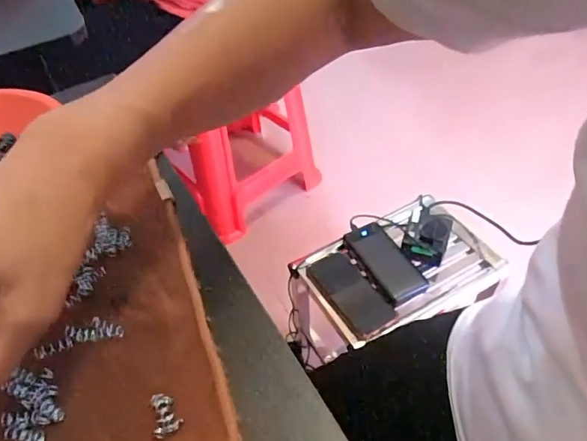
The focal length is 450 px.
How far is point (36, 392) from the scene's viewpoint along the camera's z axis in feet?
0.721

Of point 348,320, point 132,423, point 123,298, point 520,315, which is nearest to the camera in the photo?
point 132,423

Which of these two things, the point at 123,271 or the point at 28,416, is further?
the point at 123,271

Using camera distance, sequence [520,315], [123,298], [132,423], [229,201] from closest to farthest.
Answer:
[132,423], [123,298], [520,315], [229,201]

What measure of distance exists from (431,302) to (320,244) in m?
0.671

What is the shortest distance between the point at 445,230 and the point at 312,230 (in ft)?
2.087

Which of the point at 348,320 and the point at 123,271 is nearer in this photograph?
the point at 123,271

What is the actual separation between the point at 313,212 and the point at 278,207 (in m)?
0.118

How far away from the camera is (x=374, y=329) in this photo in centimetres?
70.7

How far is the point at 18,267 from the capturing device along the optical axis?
0.172m

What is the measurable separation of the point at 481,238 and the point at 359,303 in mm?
258

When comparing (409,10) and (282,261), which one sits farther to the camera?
(282,261)

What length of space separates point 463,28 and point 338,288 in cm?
53.5

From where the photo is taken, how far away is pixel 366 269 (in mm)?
783

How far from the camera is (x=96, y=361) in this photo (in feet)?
0.767

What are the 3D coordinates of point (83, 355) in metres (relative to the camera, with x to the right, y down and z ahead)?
(-0.112, 0.072, 0.236)

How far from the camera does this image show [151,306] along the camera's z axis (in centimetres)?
25.3

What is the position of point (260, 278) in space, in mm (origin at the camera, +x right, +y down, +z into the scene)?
(-95, 168, 1313)

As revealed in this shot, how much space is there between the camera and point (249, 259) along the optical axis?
1.298m

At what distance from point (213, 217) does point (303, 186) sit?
0.287 metres

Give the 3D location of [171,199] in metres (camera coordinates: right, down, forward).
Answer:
(-0.085, -0.014, 0.310)

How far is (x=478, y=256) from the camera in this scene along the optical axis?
806mm

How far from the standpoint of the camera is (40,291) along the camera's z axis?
0.585 feet
